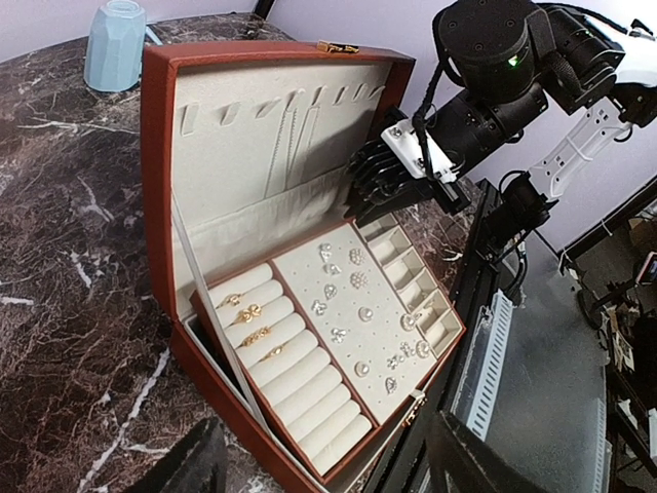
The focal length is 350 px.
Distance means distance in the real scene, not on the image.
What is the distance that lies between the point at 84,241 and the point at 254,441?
0.228 metres

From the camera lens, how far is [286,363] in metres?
0.237

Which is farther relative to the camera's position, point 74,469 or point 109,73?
point 109,73

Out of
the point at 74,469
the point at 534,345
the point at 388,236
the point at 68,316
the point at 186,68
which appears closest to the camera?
the point at 186,68

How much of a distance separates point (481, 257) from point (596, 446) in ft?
1.471

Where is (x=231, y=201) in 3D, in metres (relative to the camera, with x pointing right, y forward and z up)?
(-0.059, 0.229, 0.031)

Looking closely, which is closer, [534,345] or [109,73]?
[109,73]

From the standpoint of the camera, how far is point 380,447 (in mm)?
232

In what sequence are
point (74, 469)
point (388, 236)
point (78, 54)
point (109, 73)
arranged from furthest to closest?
point (78, 54) → point (109, 73) → point (388, 236) → point (74, 469)

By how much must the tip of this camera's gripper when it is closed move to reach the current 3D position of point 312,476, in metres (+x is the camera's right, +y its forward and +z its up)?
(-0.007, 0.110, -0.099)

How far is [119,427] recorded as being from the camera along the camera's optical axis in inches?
8.31

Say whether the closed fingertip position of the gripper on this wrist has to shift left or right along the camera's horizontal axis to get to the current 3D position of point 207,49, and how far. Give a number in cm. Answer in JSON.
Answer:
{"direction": "left", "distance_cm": 5.2}

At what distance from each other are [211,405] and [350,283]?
0.491ft

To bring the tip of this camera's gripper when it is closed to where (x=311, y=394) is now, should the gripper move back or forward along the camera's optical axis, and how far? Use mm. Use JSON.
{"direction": "forward", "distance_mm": 141}

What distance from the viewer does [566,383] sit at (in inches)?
19.35

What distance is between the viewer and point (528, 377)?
0.450 metres

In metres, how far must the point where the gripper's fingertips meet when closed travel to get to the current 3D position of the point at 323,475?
0.151

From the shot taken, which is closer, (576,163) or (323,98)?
(323,98)

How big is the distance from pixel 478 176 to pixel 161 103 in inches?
31.53

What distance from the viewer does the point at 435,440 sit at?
0.289 feet

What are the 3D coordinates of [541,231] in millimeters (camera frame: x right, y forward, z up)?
(558, 766, 41)

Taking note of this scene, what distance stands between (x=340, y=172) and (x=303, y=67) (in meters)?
0.137

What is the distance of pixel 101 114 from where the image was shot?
0.360m

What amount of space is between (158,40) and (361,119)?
443 mm

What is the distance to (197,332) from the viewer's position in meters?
0.228

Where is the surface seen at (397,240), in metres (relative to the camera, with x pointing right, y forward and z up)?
(0.076, 0.338, 0.007)

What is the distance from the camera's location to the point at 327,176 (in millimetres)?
309
